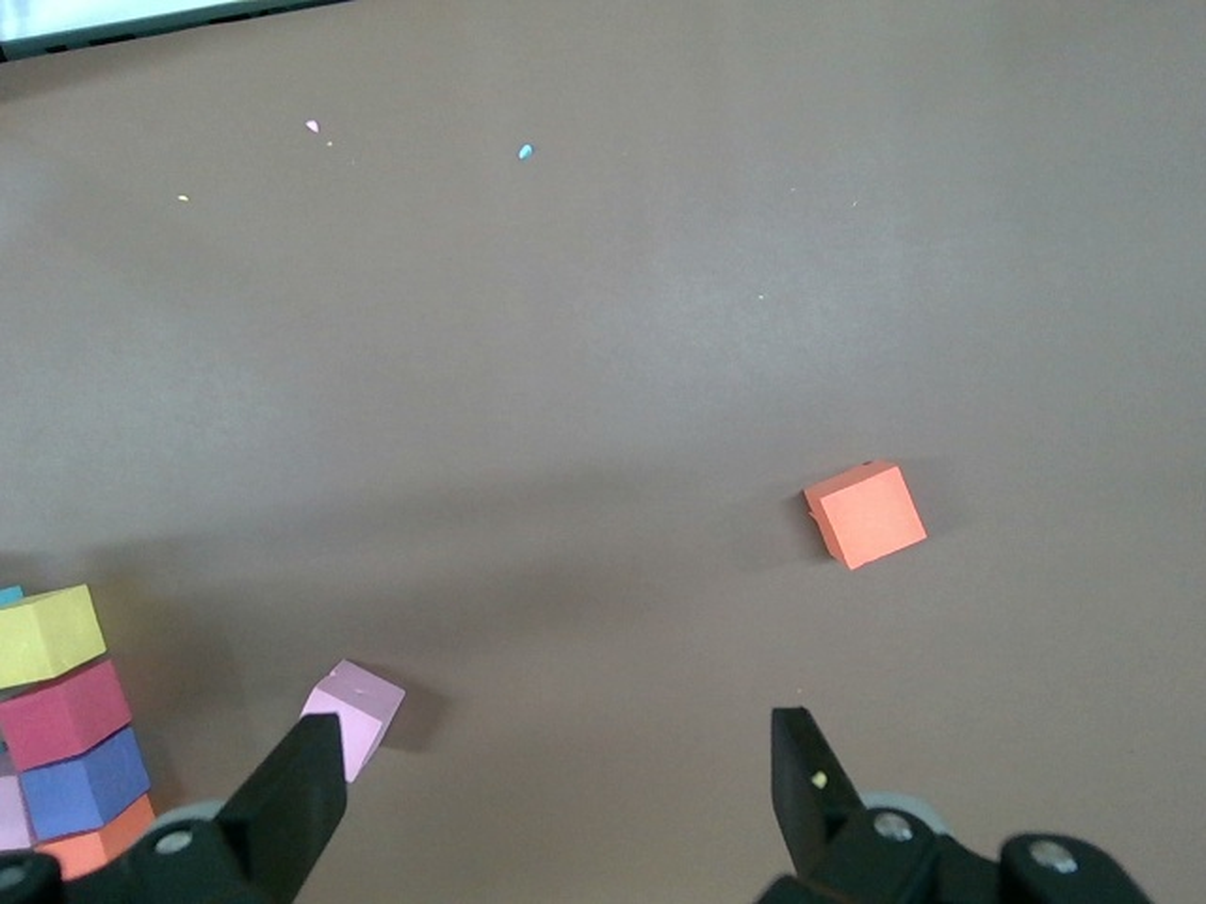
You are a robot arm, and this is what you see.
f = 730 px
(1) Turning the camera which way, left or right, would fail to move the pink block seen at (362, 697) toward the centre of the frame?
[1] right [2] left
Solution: [1]
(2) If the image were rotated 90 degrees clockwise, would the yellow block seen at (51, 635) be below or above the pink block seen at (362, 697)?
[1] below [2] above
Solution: [2]
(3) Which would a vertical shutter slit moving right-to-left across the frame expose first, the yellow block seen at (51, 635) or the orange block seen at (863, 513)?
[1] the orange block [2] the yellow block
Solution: [1]
